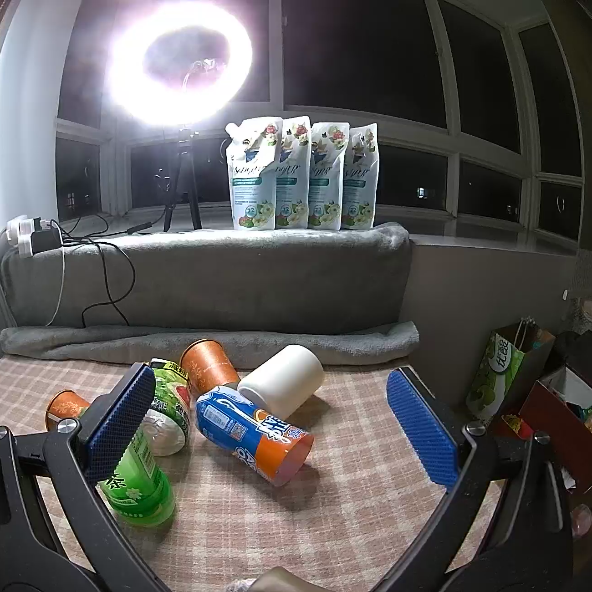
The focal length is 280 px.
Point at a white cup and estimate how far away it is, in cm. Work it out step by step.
Position in the image: (282, 379)
Edge pixels: (265, 361), (303, 403)
Size in pixels = √((303 - 265)² + (403 - 361)²) = 57 px
True size ≈ 6.7 cm
Distance = focal length · true size / size in pixels = 280 · 6.7 / 57 = 32.9 cm
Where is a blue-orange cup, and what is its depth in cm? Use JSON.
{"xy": [253, 432], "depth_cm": 23.5}
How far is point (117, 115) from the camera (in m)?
0.907
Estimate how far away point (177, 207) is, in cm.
111.3
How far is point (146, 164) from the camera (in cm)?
106.1
